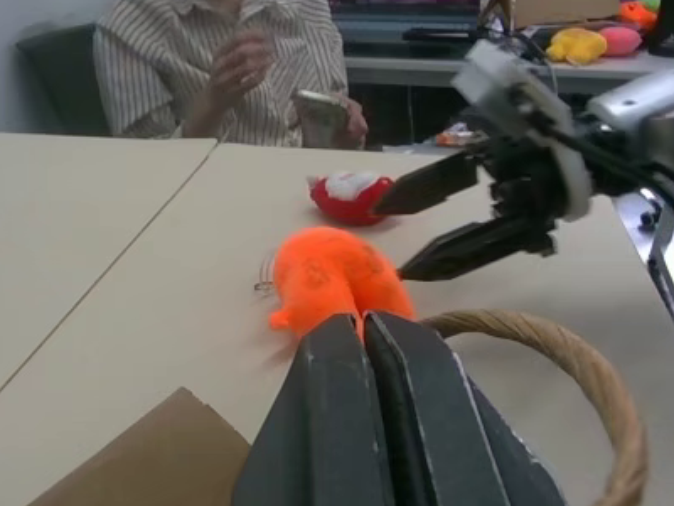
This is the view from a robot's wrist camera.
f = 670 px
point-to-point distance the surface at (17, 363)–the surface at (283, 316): 0.179 metres
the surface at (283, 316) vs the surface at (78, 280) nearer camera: the surface at (283, 316)
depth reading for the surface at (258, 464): 0.067 metres
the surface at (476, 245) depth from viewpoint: 0.419 metres
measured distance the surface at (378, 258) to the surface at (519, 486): 0.365 metres
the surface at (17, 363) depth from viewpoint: 0.416 metres
